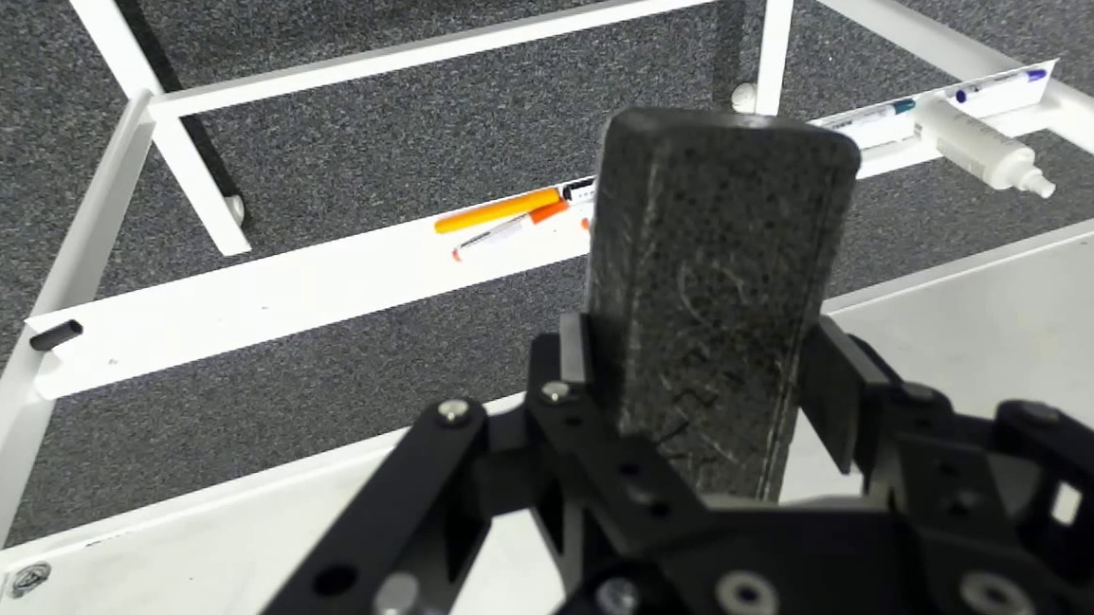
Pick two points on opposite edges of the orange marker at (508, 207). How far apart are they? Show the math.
Physical size ≈ 13.5 cm
Opposite edges: (435, 228), (559, 193)
Apparent size = √((559 − 435)² + (228 − 193)²) = 129 px
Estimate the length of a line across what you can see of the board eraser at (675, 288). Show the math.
Physical size ≈ 5.2 cm
Opposite edges: (589, 267), (814, 323)
Apparent size = √((814 − 589)² + (323 − 267)²) = 232 px
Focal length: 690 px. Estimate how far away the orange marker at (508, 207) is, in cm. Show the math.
Distance = focal length × physical size / apparent size = 690 × 13.5 / 129 = 72.2 cm
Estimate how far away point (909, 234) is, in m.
2.21
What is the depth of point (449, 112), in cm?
139.6
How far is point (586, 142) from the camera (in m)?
1.57
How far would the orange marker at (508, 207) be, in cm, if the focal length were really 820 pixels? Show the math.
Distance = focal length × physical size / apparent size = 820 × 13.5 / 129 = 85.8 cm
